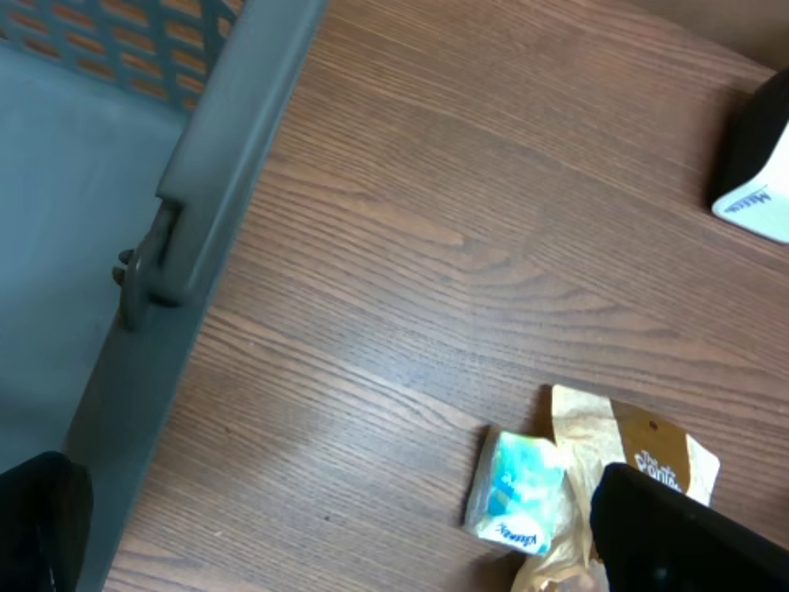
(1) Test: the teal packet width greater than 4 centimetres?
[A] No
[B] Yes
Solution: [B] Yes
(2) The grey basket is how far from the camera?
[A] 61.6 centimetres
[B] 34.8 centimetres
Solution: [B] 34.8 centimetres
